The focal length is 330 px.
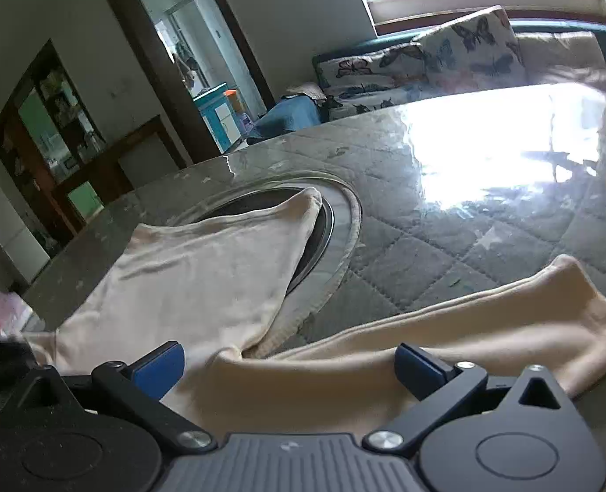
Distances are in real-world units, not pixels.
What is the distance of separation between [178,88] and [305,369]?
2652 mm

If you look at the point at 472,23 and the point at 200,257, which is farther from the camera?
the point at 472,23

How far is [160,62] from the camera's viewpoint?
2062 mm

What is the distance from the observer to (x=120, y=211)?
2.140 feet

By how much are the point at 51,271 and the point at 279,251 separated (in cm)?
61.2

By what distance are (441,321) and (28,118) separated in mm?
4915

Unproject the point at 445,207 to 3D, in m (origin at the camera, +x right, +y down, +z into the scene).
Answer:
(0.118, -0.033, 0.252)

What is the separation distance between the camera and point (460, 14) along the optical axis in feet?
4.859

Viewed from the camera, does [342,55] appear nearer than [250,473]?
No

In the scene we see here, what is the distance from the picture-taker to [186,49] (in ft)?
10.705

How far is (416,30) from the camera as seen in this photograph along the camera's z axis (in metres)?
1.508

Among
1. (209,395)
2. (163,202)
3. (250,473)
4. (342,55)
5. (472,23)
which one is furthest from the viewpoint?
(342,55)

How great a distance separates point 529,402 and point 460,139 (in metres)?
0.347

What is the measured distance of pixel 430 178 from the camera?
29.5 centimetres

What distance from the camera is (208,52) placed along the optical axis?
3591 mm

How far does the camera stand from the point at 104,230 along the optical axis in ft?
1.975

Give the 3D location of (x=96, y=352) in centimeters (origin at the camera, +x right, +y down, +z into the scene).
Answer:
(-20.3, 10.2, 26.2)

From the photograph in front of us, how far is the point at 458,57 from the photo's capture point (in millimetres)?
1306

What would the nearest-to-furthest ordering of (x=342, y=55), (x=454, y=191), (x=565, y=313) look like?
(x=565, y=313) < (x=454, y=191) < (x=342, y=55)

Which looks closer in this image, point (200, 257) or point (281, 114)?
point (200, 257)

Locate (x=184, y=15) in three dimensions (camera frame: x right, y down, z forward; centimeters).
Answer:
(-146.8, -300.9, 324.0)

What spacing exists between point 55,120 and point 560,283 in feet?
12.567

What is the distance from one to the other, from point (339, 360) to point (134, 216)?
55.4 cm
